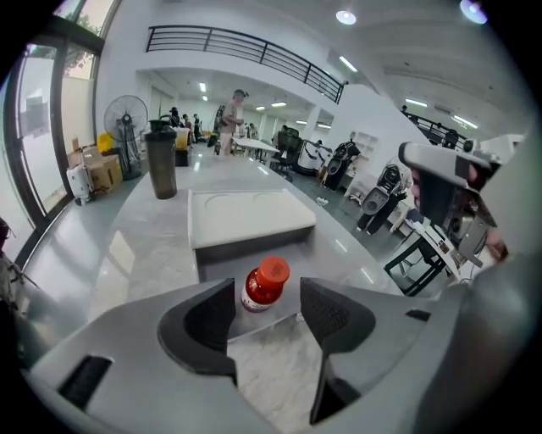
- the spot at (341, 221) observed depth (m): 2.16
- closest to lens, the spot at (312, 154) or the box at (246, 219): box at (246, 219)
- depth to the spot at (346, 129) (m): 3.40
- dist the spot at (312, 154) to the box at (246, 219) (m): 4.26
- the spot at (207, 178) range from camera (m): 0.49
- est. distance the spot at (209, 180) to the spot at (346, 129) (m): 4.90
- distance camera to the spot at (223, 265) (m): 0.22
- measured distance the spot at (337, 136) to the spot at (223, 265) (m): 5.17
